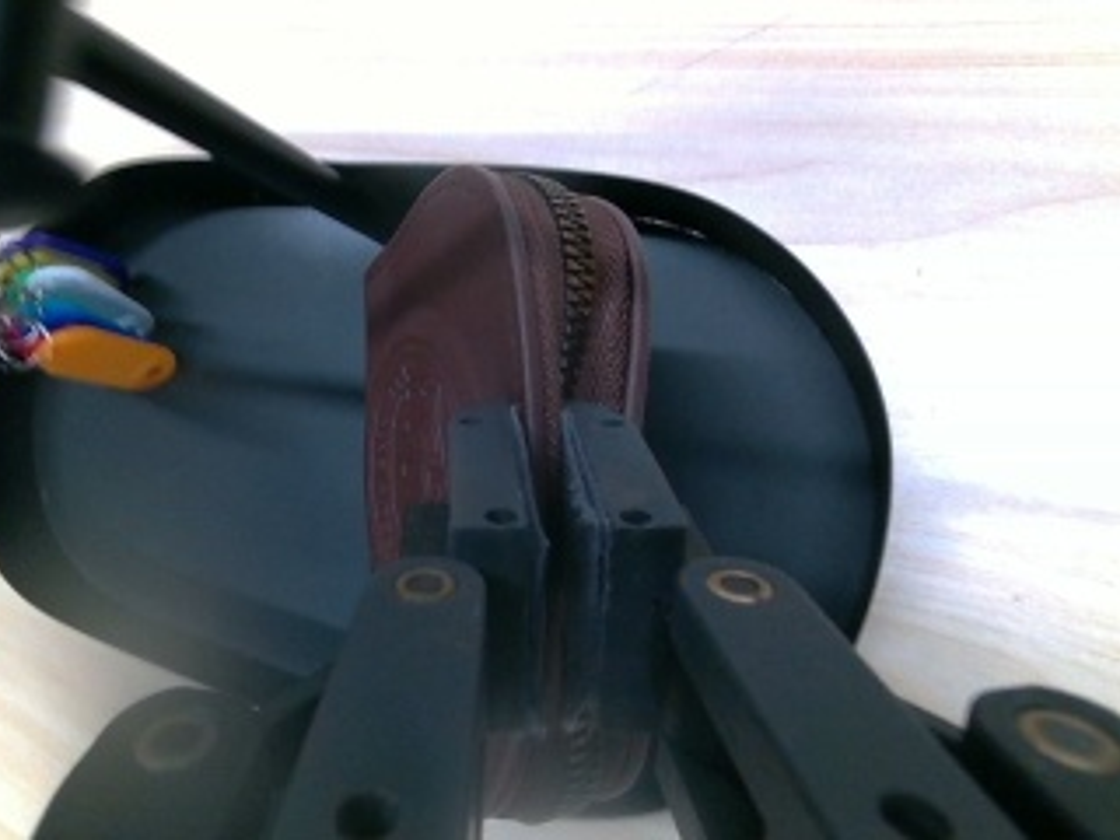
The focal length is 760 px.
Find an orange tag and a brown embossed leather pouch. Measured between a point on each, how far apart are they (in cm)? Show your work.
Orange tag: pixel (85, 355), depth ≈ 23.9 cm
Brown embossed leather pouch: pixel (565, 337), depth ≈ 11.8 cm
Offset across the image ≈ 13.6 cm
Depth offset = 23.9 - 11.8 = 12.1 cm
Straight-line distance = √(offset across the image² + depth offset²) = √(13.6² + 12.1²) = 18.2 cm
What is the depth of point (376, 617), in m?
0.067
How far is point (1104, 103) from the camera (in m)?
0.166
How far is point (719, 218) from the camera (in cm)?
17.6
